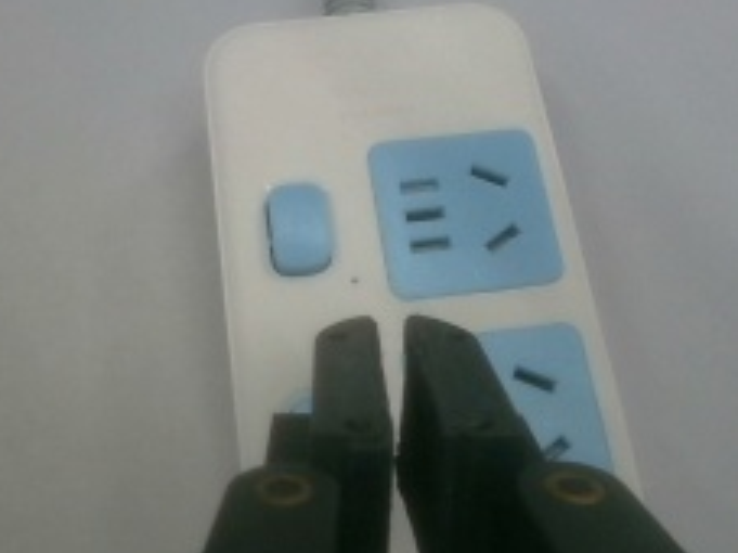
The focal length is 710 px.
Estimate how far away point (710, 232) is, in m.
0.174
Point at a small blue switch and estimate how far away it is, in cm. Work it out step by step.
Pixel: (297, 203)
Edges: (268, 229), (329, 229)
Size in pixels = 329 − 268 = 61 px
Actual size ≈ 1.2 cm
Distance = focal length × actual size / size in pixels = 710 × 1.2 / 61 = 14.0 cm
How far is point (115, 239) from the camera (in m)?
0.170
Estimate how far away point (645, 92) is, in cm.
18.4
